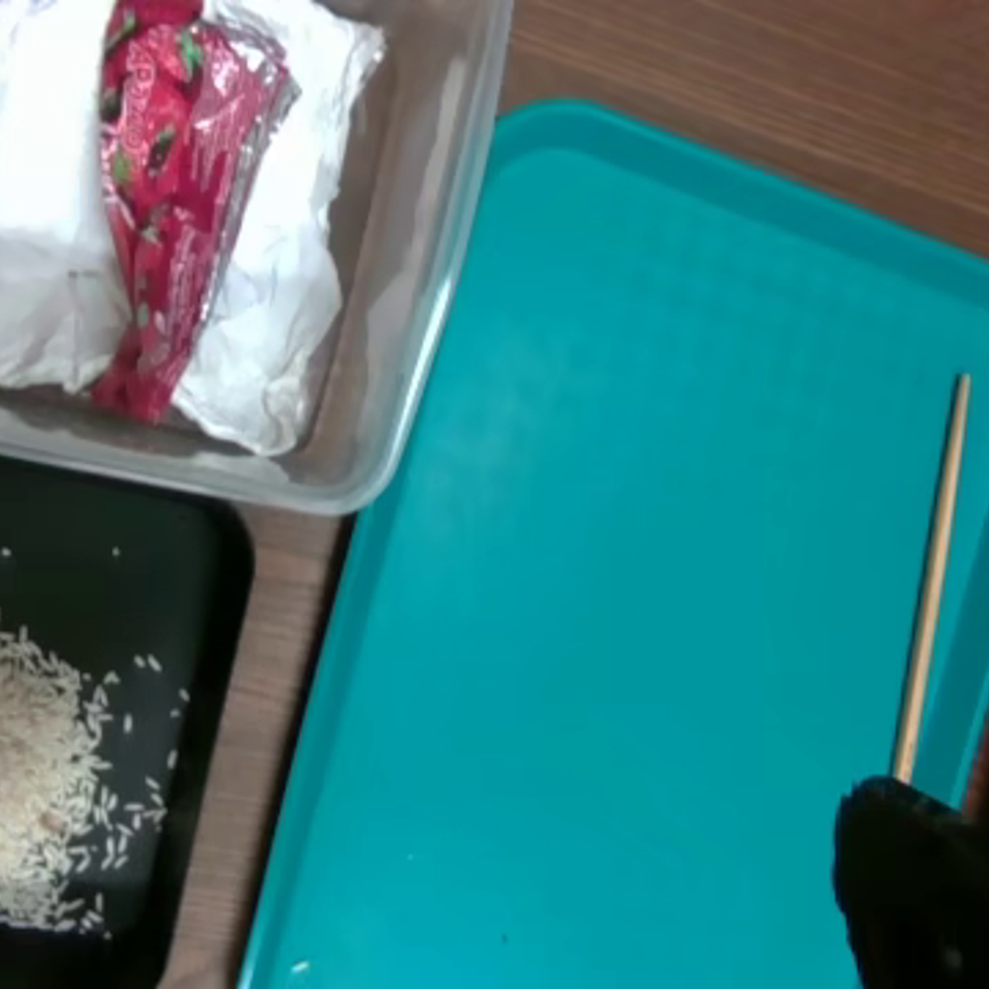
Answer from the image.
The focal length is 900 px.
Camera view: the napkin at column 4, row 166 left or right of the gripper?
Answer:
left
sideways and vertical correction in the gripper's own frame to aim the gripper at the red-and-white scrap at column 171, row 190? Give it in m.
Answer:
0.077 m left; 0.035 m up
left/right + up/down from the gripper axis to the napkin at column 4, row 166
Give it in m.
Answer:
0.134 m left; 0.042 m up
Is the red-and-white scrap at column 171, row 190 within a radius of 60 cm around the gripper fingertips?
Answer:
yes
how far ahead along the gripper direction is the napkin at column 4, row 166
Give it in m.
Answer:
0.237 m
